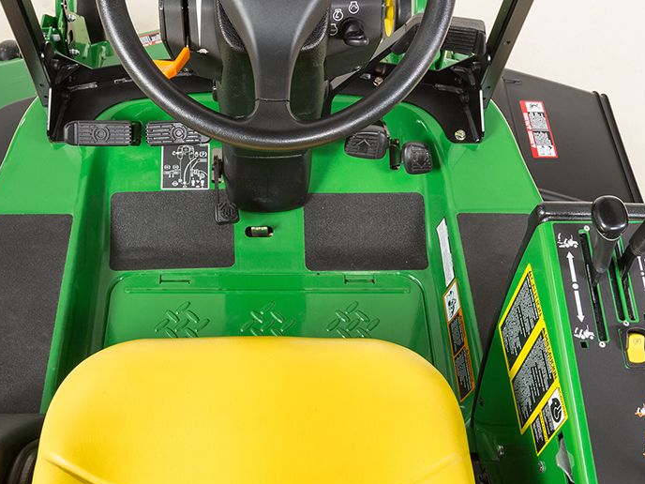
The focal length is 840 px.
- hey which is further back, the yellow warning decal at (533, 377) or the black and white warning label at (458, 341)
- the black and white warning label
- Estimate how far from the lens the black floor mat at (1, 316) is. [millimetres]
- 1660 mm
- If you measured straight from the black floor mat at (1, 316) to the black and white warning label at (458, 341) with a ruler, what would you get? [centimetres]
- 91.6 cm
